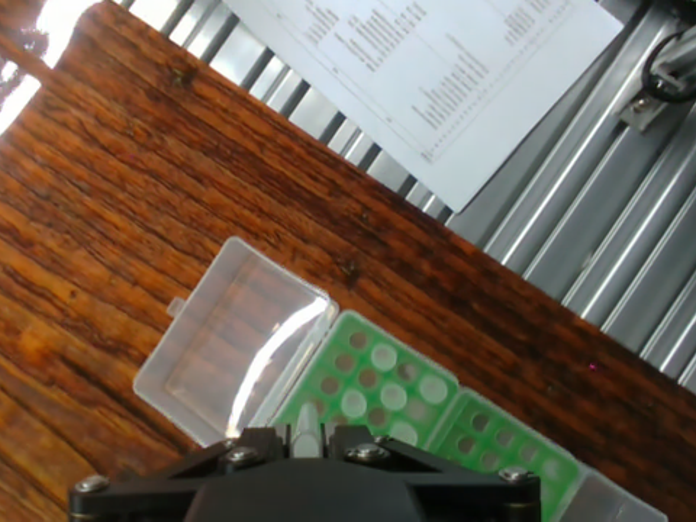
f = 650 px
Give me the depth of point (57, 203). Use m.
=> 0.524
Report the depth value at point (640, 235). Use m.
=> 0.561
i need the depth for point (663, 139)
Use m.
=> 0.565
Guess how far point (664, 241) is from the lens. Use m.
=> 0.563
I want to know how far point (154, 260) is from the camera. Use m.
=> 0.529
